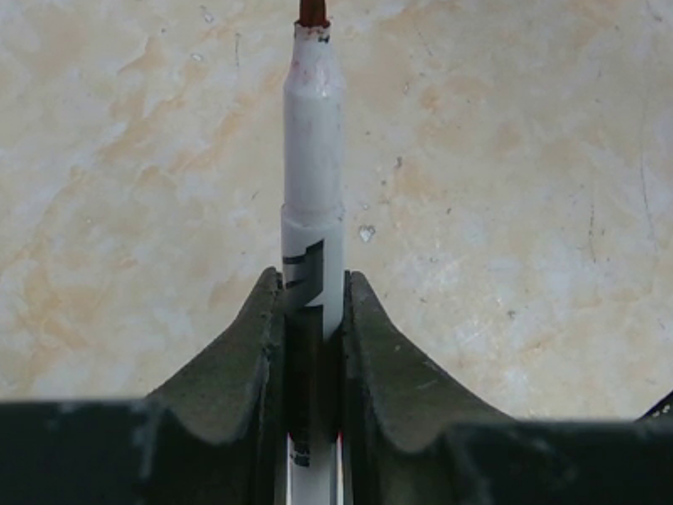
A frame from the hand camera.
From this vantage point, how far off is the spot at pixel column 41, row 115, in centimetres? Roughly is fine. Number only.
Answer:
32
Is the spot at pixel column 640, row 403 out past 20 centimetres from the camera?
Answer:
Yes.
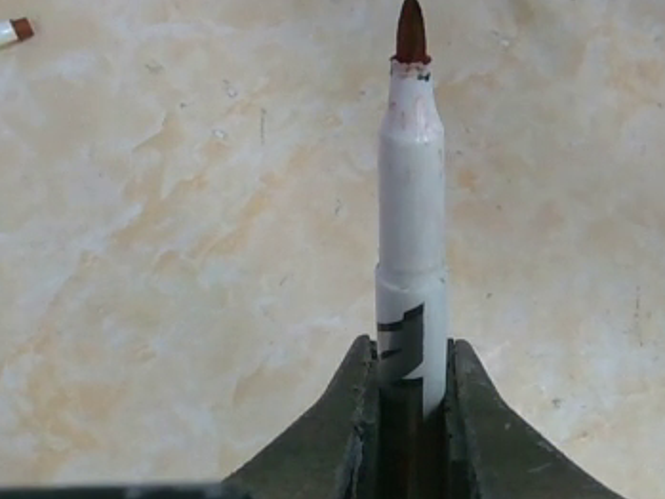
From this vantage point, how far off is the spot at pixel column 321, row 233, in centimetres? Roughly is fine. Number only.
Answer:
37
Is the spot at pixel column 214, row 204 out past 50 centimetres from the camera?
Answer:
No.
